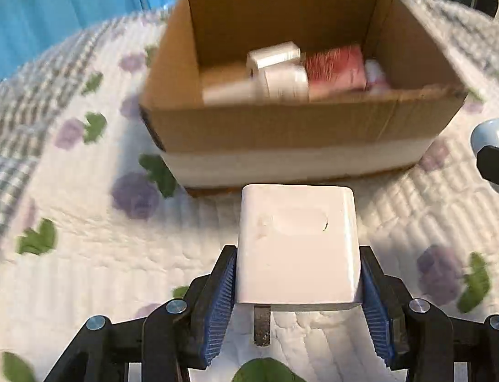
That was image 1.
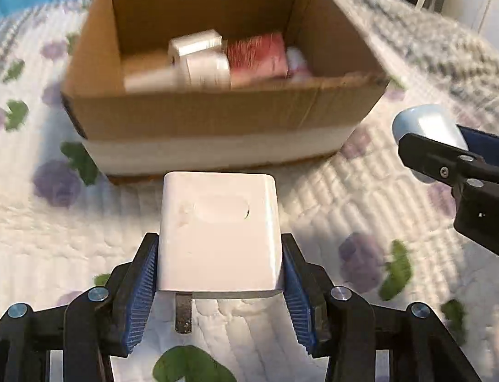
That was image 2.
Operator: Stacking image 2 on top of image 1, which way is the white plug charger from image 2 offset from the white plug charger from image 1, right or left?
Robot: left
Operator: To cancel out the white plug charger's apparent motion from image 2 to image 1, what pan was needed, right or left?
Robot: right
